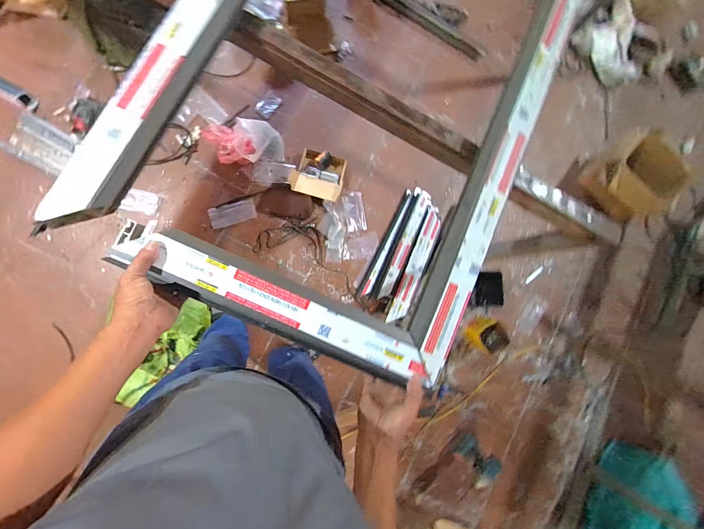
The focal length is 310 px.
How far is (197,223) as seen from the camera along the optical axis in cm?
126.4

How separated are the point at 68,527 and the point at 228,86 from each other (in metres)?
1.541

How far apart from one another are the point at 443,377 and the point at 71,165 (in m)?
1.498

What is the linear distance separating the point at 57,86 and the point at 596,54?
2.517m

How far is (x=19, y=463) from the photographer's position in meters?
0.287

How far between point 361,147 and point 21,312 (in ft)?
4.998

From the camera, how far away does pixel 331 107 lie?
4.551 ft

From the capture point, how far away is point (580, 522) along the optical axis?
1596 millimetres

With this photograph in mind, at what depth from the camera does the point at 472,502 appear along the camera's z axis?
1.302m

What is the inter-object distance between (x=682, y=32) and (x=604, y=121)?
2.932ft

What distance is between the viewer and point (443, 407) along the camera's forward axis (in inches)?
56.09

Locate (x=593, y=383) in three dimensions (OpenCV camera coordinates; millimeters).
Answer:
(1262, 622, 1595)

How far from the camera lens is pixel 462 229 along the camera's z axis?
0.515 m

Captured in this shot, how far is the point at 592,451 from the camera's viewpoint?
181.6cm

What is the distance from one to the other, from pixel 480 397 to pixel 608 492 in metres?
0.930

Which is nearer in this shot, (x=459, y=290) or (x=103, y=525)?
(x=103, y=525)

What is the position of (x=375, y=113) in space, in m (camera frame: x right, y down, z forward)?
(0.046, -0.292, 0.594)

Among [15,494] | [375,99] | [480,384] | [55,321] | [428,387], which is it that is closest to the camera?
[15,494]

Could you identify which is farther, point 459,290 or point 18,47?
point 18,47

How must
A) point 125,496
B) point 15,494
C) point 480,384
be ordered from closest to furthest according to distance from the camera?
point 125,496 → point 15,494 → point 480,384

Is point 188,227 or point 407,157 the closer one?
point 188,227

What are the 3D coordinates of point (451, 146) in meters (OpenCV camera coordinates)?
(0.190, -0.225, 0.584)

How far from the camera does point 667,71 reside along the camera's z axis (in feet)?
5.936
